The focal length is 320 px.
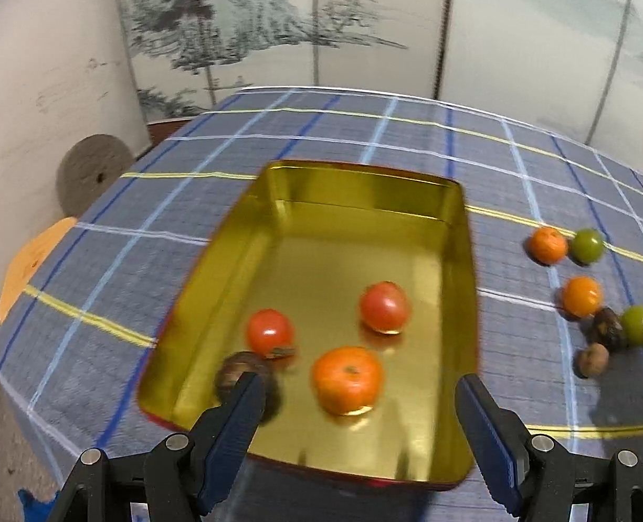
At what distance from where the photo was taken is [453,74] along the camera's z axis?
0.747 meters

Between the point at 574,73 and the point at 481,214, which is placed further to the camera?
the point at 574,73

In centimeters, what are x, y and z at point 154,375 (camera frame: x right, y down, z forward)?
(-9.8, 6.3, 15.9)

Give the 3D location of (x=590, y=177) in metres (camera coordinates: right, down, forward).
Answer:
(0.421, -0.148, 0.369)

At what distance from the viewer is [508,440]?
0.209ft

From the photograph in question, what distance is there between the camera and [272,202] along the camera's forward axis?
30.8 cm

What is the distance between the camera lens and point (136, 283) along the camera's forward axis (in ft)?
0.863

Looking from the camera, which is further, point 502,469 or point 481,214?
point 481,214

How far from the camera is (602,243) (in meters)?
0.227

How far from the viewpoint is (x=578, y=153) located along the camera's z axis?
0.430m

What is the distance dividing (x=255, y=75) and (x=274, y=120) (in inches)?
34.30

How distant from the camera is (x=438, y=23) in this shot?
2.176ft

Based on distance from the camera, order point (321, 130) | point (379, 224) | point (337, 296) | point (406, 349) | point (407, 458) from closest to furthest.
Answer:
point (407, 458) → point (406, 349) → point (337, 296) → point (379, 224) → point (321, 130)

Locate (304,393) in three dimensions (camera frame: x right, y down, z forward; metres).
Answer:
(-0.012, 0.082, 0.188)

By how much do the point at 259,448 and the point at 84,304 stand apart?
0.225 meters

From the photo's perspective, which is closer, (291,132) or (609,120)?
(291,132)

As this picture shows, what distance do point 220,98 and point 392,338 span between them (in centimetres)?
141.3

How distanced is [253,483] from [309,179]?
0.818 feet

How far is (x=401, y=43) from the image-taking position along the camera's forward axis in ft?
2.570

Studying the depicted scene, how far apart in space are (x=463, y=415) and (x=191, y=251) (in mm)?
263

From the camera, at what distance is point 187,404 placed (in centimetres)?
18.4

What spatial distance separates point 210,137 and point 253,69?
2.926ft

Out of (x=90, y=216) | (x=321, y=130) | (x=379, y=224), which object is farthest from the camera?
(x=321, y=130)
